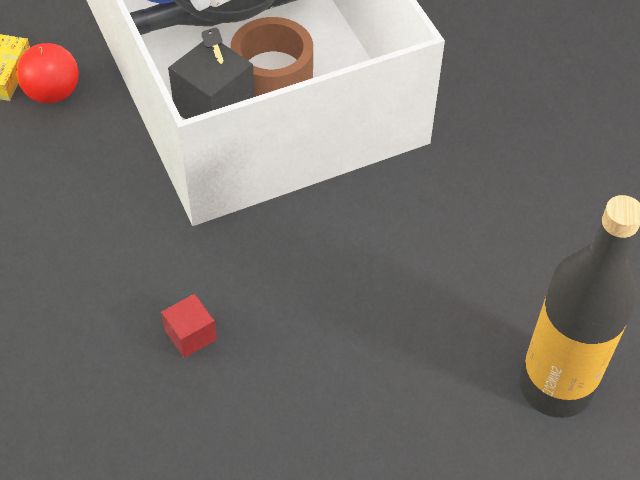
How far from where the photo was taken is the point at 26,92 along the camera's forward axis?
52.32 inches

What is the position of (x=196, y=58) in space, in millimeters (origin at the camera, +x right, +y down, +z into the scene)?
(-143, -210, 1294)

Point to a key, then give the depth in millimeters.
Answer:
(213,41), 1294 millimeters

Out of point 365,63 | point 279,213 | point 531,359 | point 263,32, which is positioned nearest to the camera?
point 531,359

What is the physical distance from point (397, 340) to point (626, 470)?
10.31 inches

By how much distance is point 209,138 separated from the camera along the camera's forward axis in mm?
1151

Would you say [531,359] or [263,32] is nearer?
[531,359]

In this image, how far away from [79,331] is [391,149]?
41.2 centimetres

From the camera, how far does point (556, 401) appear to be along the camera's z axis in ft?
3.611

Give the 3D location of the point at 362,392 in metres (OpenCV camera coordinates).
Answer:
(0.043, 0.155, 1.141)

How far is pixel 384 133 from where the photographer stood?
127.5 centimetres

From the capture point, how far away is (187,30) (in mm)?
1428

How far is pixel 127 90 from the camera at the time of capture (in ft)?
4.504

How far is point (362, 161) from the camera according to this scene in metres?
1.299

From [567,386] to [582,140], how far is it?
37.6 cm

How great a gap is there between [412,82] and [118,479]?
51.9 cm

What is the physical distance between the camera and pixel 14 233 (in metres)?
1.249

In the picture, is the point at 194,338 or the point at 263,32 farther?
the point at 263,32
